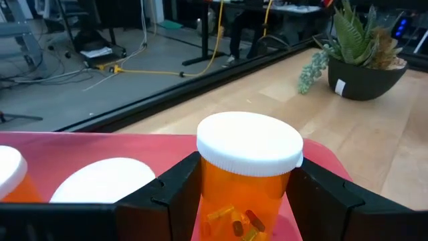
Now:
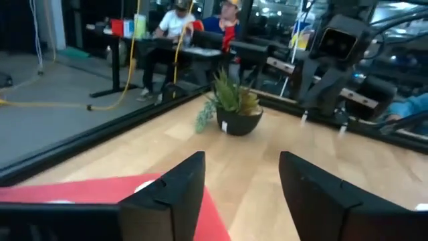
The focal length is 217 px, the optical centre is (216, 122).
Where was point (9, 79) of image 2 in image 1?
[124, 51]
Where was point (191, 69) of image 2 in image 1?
[281, 32]
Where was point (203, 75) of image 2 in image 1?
[295, 37]
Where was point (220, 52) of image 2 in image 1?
[318, 8]
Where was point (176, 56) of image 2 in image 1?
[266, 16]
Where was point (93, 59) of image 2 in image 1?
[185, 30]
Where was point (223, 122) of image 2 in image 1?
[339, 80]
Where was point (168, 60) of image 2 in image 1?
[257, 24]
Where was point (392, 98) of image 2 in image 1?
out of view
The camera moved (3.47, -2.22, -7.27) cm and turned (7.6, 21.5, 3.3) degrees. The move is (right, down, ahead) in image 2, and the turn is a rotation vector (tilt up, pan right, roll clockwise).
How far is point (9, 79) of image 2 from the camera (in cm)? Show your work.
Same point in image 1: (124, 51)
Lens distortion: small
Corrected for the turn = (124, 51) rotated by (-7.6, -21.5, -3.3) degrees = (5, 76)
Disparity in x = 5 − 9 = -4 px, too small to triangulate
Estimated depth ≈ 232.4 cm
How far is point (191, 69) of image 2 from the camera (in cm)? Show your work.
Same point in image 1: (281, 32)
Lens distortion: small
Corrected for the turn = (281, 32) rotated by (-7.6, -21.5, -3.3) degrees = (193, 66)
Disparity in y = 66 − 69 = -3 px, too small to triangulate
Estimated depth ≈ 206.2 cm
